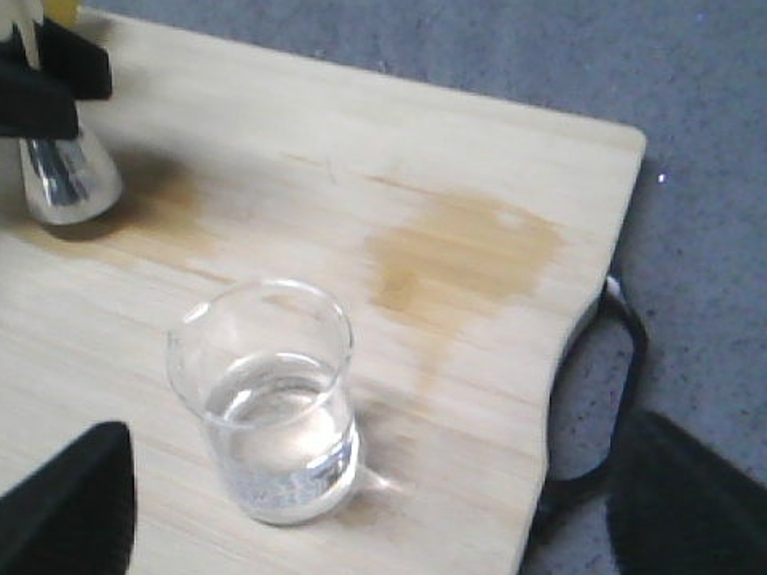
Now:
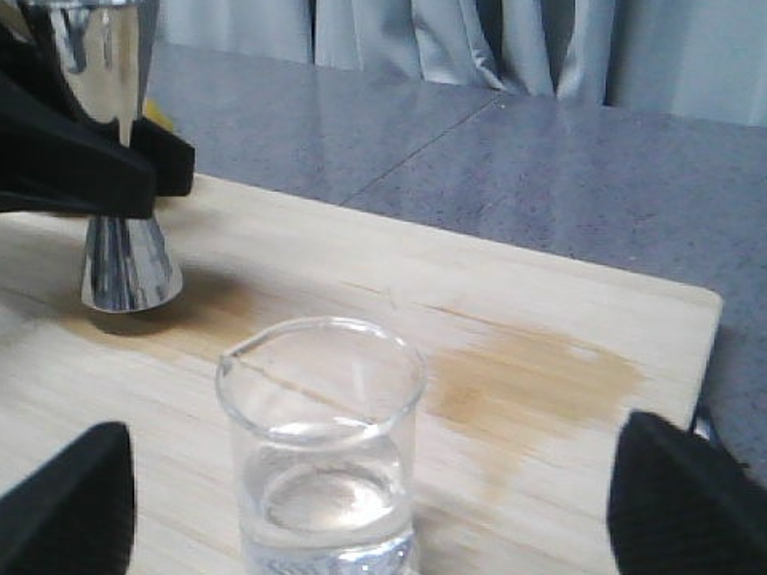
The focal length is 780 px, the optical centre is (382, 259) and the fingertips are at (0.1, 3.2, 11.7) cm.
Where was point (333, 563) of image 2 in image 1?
[291, 483]
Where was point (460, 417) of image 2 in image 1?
[398, 305]
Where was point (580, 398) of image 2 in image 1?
[506, 272]
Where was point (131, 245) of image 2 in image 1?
[66, 157]
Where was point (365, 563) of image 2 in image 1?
[320, 471]
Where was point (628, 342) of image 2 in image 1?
[552, 201]
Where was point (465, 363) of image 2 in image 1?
[402, 242]
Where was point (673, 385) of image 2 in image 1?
[591, 249]
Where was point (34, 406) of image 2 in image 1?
[9, 331]
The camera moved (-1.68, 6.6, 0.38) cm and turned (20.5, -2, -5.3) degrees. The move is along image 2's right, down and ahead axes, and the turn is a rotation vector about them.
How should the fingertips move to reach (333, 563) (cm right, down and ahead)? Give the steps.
In image 1: (291, 483)
Lens distortion: small
Corrected for the turn = (291, 483) rotated by (-20.5, 2, 5.3) degrees = (265, 823)
Shift in y = 823 - 563 = 260 px
Pixels from centre = 823 - 259 = 564 px
Depth = (focal length × move down - pixels from centre × move ahead) / shift = (780 × 6.6 - 564 × 0.38) / 260 = (5148 - 214.32) / 260 = 4933.68 / 260 = 19.0 cm
Right of the camera = (x - centre x) × depth / focal length = (333 - 382) × 19.0 / 780 = -1.2 cm
Down from the camera = (y - centre y) × depth / focal length = (563 - 259) × 19.0 / 780 = 7.4 cm
Offset = (right, down, depth) - fingertips = (-1.2, 7.4, 19.0) - (0.1, 3.2, 11.7) = (-1.3, 4.2, 7.3) cm
Would closing now pinch that exact spot? no
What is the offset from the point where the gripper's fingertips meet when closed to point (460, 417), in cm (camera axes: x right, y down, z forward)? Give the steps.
In image 1: (398, 305)
Lens distortion: small
Corrected for the turn = (398, 305) rotated by (-20.5, 2, 5.3) degrees = (410, 607)
Shift in y = 607 - 417 = 190 px
Pixels from centre = 607 - 259 = 348 px
Depth = (focal length × move down - pixels from centre × move ahead) / shift = (780 × 6.6 - 348 × 0.38) / 190 = (5148 - 132.24) / 190 = 5015.76 / 190 = 26.4 cm
Right of the camera = (x - centre x) × depth / focal length = (460 - 382) × 26.4 / 780 = 2.6 cm
Down from the camera = (y - centre y) × depth / focal length = (417 - 259) × 26.4 / 780 = 5.3 cm
Offset = (right, down, depth) - fingertips = (2.6, 5.3, 26.4) - (0.1, 3.2, 11.7) = (2.5, 2.1, 14.7) cm
Would closing now pinch that exact spot? no
